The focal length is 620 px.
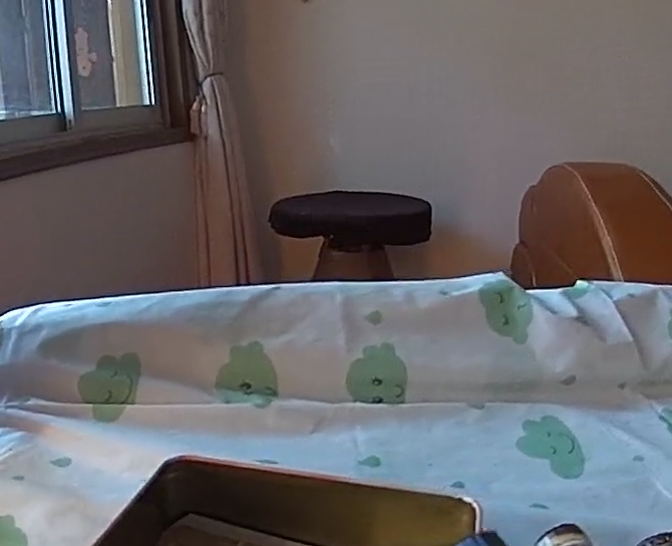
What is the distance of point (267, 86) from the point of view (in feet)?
8.43

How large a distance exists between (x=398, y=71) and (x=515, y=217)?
755 millimetres

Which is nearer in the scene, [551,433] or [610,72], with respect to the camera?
[551,433]

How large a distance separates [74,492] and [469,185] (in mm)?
2368

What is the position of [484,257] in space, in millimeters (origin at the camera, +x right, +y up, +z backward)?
(637, 77, -2565)

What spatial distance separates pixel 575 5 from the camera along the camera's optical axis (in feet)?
7.33

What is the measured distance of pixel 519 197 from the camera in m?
2.48

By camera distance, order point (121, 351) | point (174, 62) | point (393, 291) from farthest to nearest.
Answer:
point (174, 62) > point (393, 291) > point (121, 351)

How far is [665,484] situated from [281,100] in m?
2.44

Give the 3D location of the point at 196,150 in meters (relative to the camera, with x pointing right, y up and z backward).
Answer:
(-0.532, 0.491, -2.338)

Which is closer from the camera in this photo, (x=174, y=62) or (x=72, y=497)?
(x=72, y=497)

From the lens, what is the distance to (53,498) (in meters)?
0.30

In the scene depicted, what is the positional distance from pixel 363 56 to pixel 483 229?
0.86 m

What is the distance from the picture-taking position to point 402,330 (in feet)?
1.48

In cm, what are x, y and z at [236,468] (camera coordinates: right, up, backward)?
(-4.5, -9.0, -27.0)

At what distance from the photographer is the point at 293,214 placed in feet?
7.04

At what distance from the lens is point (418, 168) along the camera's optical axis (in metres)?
2.54

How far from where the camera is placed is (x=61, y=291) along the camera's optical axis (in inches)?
62.31

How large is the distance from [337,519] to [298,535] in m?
0.02

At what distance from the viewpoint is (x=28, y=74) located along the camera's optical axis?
1598mm

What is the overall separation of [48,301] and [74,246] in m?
0.19

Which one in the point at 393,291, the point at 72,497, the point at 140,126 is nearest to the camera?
the point at 72,497

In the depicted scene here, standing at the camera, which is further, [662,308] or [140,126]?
[140,126]
